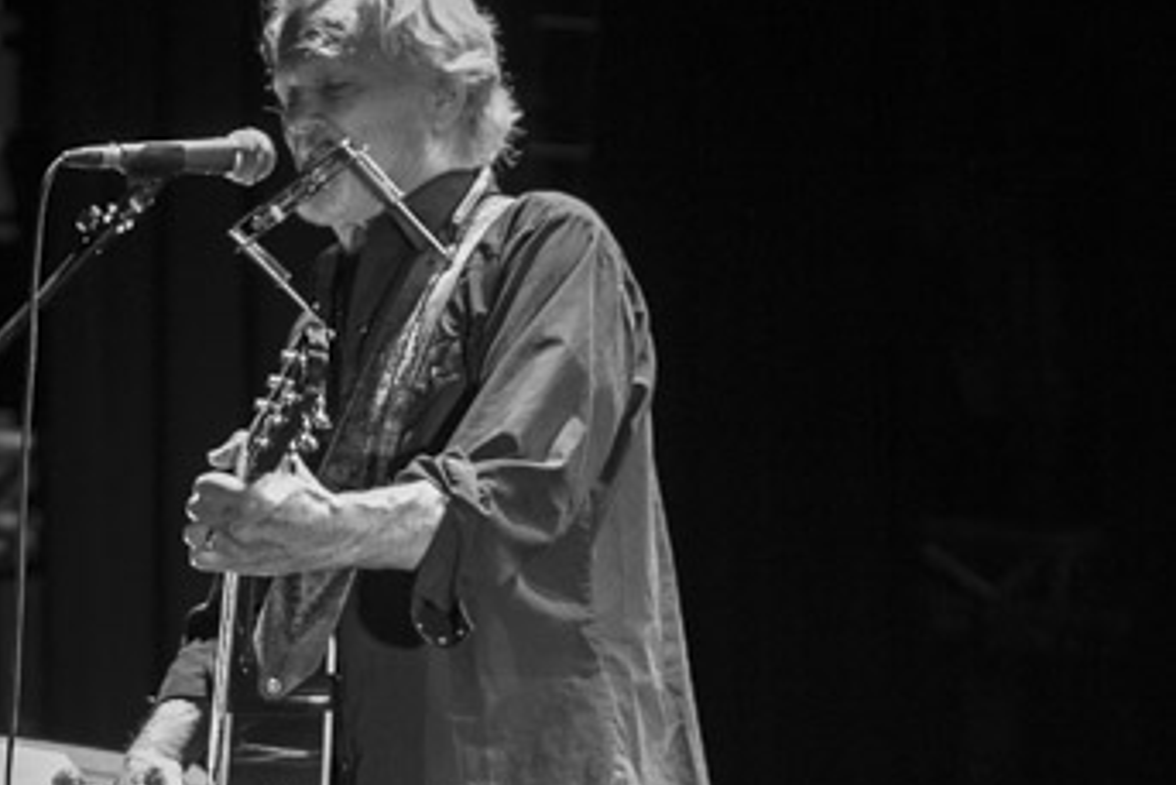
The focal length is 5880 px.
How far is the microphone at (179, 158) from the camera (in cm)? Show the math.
Opposite edges: (56, 168), (276, 147)
True span across the line of sight ≈ 19.5 cm
Span in pixels = √((276 - 56)² + (168 - 147)²) = 221 px
Depth = focal length × true span / span in pixels = 5880 × 19.5 / 221 = 518.8 cm
